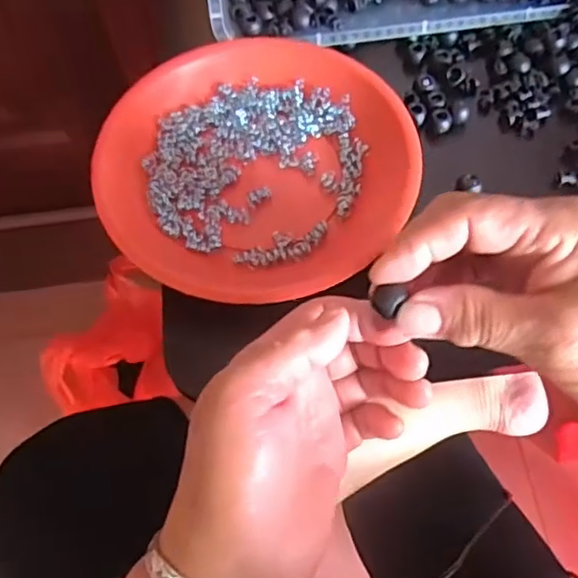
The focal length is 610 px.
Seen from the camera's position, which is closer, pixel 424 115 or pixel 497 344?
pixel 497 344

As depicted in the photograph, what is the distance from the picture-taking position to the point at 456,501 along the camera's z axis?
0.577 metres

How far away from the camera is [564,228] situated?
0.224m

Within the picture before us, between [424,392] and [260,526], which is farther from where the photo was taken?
[424,392]

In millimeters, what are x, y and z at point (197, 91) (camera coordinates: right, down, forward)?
(-62, -134, 414)

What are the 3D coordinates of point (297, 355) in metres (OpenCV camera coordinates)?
(0.003, 0.025, 0.232)

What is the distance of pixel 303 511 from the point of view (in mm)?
233

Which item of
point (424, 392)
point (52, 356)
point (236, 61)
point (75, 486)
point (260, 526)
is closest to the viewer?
point (260, 526)

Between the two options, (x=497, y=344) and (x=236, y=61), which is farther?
(x=236, y=61)

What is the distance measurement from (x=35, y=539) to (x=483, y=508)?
0.383 meters

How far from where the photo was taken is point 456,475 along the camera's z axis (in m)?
0.582

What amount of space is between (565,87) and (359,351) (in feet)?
0.875

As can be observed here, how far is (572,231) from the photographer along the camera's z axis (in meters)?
0.223

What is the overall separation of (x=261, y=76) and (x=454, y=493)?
1.359 feet

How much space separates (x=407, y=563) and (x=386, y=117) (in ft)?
1.347

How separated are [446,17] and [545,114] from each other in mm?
106

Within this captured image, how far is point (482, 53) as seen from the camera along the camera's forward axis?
1.445ft

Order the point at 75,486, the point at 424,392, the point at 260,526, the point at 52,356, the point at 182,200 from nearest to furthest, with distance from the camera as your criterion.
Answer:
the point at 260,526, the point at 424,392, the point at 182,200, the point at 75,486, the point at 52,356

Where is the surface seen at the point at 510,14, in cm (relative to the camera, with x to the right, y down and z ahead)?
(15.7, -19.5, 43.2)

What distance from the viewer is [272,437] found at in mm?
220

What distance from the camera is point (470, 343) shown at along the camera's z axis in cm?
23.7

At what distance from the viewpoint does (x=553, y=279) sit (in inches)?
8.98

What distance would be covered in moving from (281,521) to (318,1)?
0.351 metres
